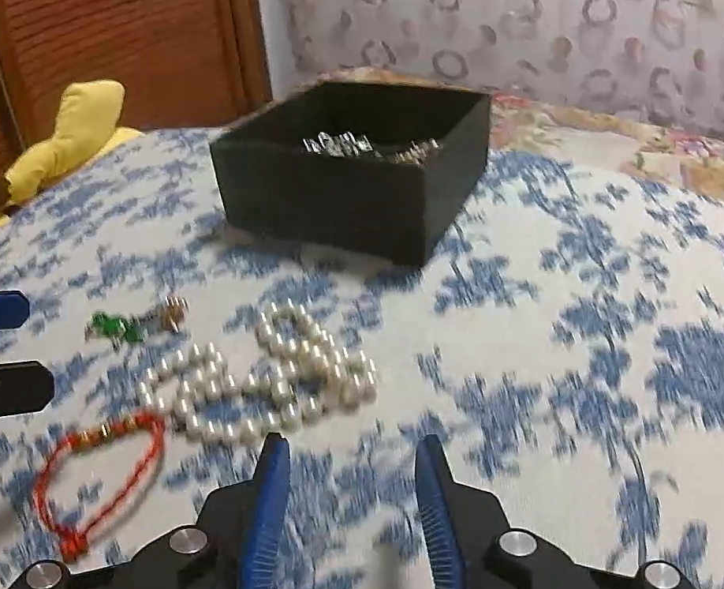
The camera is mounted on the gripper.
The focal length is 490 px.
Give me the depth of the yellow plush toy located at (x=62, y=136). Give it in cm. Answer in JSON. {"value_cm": 58.7}
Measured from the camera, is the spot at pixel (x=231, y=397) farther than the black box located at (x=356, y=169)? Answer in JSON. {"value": false}
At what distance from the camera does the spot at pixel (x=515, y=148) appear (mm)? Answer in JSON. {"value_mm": 1054}
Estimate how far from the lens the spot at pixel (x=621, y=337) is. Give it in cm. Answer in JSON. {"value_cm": 19.3}
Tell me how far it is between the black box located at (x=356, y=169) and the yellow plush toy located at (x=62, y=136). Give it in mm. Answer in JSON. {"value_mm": 593}
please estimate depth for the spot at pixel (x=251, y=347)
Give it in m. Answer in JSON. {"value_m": 0.209}
